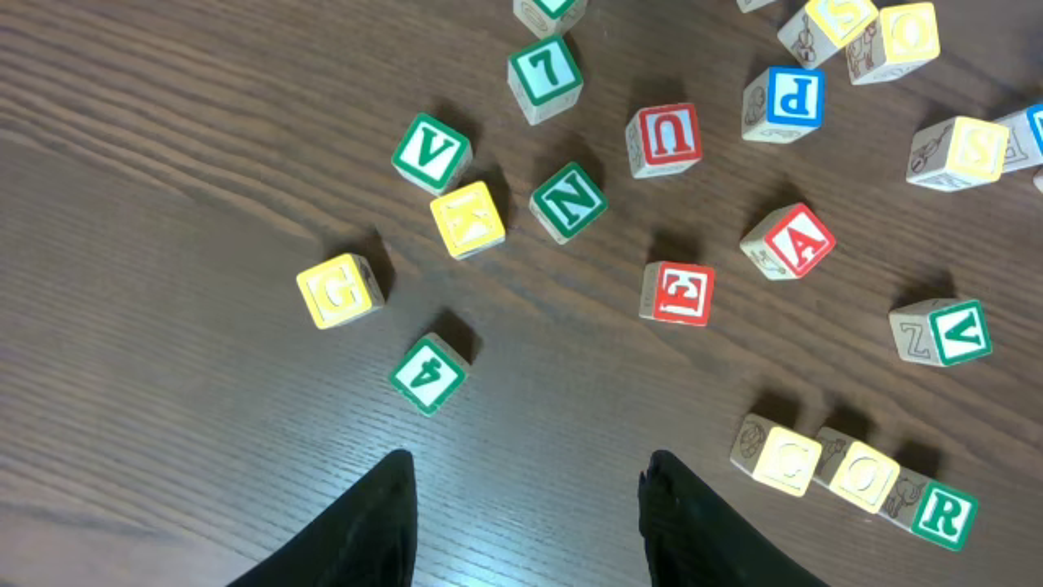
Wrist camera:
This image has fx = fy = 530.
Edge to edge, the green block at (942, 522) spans 29 mm.
